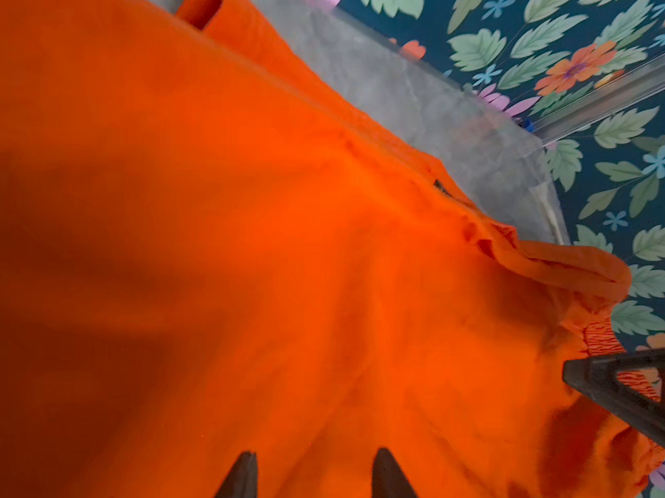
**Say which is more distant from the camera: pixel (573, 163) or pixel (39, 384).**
Pixel (573, 163).

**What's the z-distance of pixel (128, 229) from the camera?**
About 0.125 meters.

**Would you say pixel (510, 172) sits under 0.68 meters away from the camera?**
Yes.

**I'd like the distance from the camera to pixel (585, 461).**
About 0.268 meters.

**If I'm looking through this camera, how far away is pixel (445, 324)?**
About 0.232 meters.

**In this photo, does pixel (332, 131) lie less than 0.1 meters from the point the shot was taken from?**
No.

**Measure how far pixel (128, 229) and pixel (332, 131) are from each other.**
About 0.109 meters.

